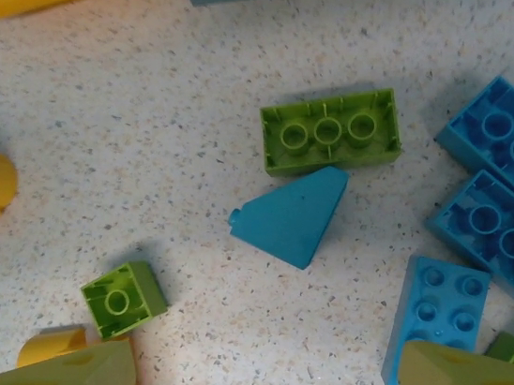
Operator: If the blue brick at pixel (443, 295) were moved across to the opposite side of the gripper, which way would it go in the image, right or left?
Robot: left
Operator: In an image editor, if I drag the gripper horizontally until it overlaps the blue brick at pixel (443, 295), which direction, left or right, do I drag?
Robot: right
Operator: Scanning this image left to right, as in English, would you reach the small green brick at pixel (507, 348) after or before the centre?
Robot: after
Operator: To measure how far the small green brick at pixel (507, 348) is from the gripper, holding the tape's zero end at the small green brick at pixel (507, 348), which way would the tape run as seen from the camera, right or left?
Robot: left
